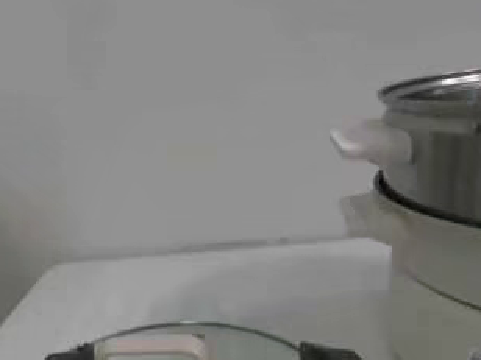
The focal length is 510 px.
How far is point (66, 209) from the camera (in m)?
0.755
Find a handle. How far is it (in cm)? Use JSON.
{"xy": [377, 142], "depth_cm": 35.1}
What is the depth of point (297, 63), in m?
0.646
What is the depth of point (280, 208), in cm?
71.1
